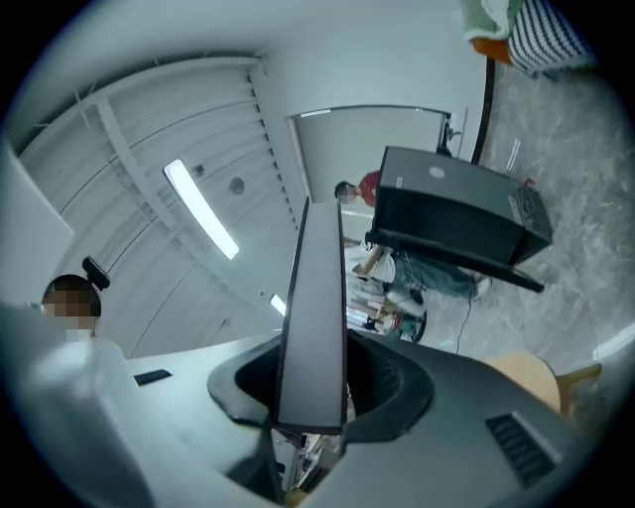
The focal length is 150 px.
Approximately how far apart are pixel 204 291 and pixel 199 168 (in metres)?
1.547

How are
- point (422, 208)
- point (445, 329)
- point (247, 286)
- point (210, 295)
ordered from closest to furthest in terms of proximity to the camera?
point (422, 208)
point (445, 329)
point (210, 295)
point (247, 286)

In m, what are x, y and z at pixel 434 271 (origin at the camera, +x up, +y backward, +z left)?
(-0.138, -1.004, -0.883)

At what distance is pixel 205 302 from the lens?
1736 millimetres

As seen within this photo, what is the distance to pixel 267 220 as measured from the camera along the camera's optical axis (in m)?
2.431

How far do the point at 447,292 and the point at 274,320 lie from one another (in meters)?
3.543

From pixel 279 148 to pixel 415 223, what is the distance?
2.449 m

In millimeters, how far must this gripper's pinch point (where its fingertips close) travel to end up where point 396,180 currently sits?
738

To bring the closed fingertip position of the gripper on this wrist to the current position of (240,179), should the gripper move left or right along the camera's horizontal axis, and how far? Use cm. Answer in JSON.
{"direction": "left", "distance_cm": 87.9}

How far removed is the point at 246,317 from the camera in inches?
100.16

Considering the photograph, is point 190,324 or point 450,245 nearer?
point 450,245

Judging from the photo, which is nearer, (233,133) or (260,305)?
(233,133)

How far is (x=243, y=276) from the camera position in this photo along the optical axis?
7.506 feet

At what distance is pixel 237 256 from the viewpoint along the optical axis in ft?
6.859

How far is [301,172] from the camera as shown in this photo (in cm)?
236.4

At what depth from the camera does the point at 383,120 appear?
141.9cm

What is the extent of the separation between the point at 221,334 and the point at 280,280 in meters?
1.598

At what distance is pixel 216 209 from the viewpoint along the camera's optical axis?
1.603 m

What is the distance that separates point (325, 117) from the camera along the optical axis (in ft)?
5.500

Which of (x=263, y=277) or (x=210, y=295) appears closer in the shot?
(x=210, y=295)

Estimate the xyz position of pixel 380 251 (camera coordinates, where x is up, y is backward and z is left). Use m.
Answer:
(0.018, -1.105, -0.457)

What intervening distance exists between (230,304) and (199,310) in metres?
0.527

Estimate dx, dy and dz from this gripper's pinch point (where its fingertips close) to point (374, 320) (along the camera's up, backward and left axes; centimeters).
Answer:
(-145.4, -296.9, -119.9)

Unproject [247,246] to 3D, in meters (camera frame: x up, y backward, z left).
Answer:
(0.114, -2.209, 1.162)

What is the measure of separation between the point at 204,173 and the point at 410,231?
2.051 metres

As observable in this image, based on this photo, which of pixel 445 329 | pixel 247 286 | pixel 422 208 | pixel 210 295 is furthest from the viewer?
pixel 247 286

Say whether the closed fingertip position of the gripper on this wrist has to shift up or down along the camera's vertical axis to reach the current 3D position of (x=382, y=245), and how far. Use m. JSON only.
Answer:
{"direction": "up", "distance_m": 0.090}
